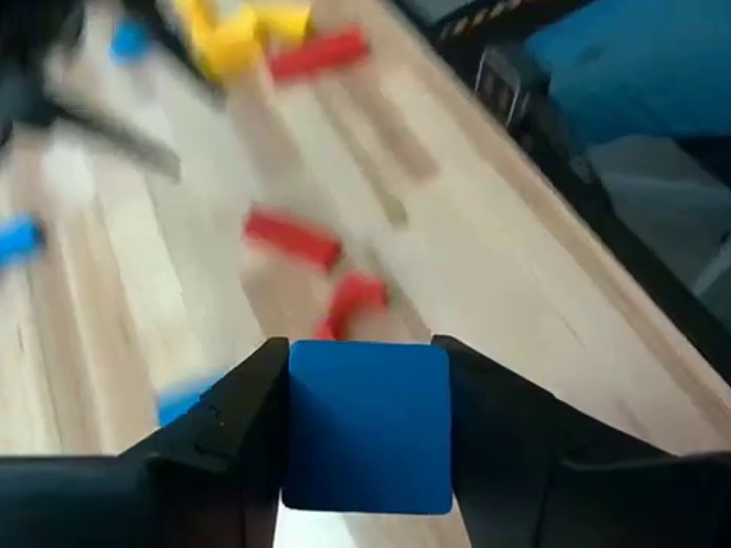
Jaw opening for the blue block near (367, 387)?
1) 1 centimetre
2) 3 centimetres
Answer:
2)
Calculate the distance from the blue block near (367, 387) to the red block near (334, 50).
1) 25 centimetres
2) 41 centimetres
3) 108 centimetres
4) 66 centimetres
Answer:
2)
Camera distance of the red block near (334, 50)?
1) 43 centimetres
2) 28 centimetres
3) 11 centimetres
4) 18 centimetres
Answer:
1)
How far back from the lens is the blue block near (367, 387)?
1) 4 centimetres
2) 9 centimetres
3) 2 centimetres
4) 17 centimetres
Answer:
2)
